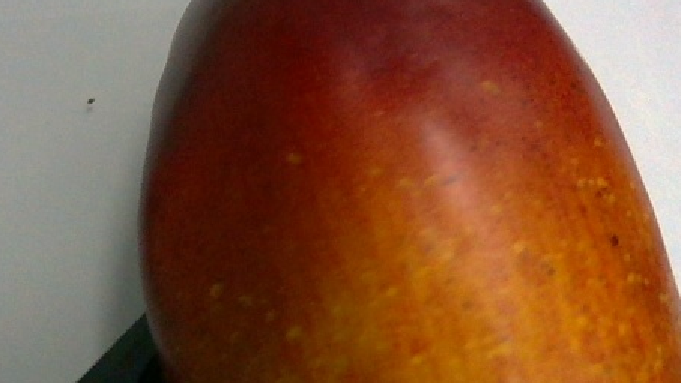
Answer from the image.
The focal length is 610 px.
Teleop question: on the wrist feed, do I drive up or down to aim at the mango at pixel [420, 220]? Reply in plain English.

Direction: up.

